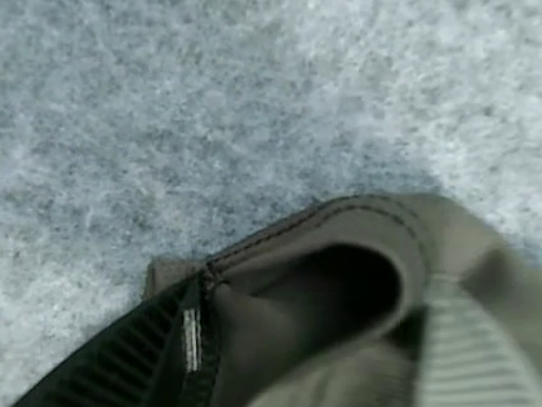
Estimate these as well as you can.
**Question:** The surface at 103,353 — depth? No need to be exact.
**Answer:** About 4 inches.

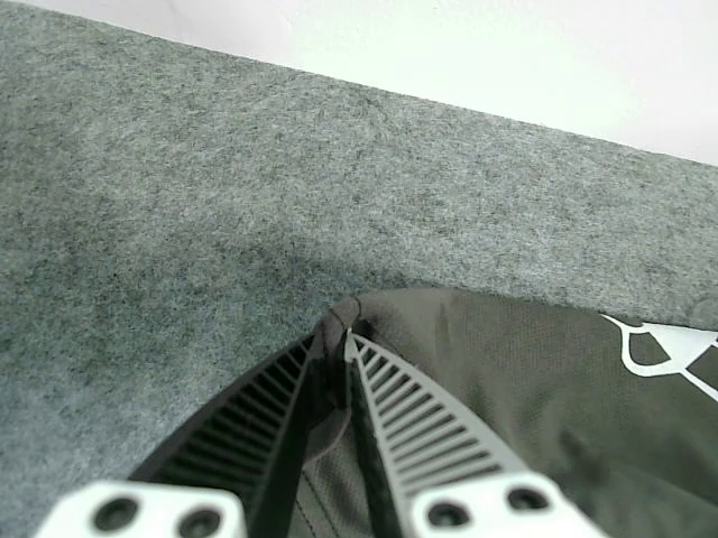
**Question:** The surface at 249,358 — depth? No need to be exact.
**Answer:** About 7 inches.

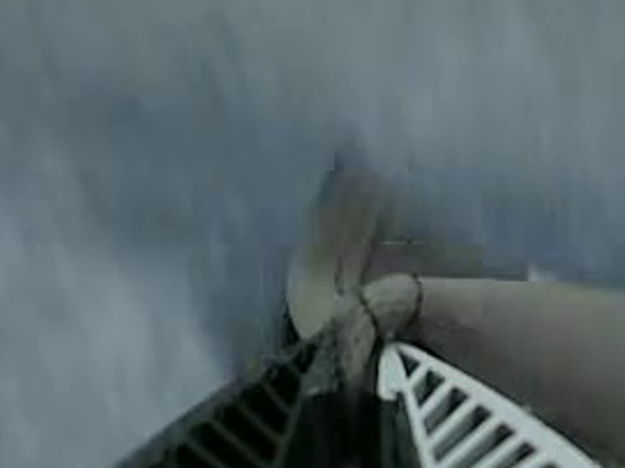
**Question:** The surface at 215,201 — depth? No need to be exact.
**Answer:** About 13 inches.

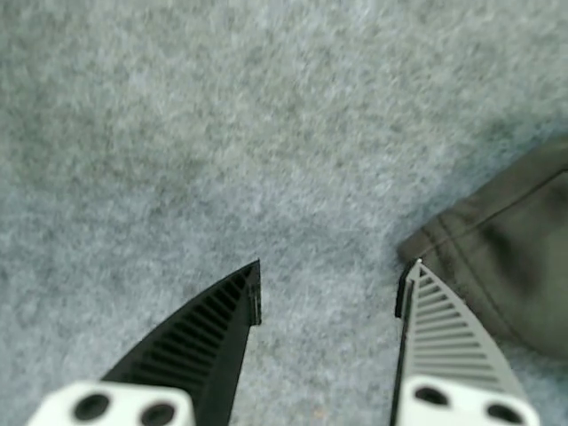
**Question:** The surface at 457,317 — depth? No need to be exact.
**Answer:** About 4 inches.

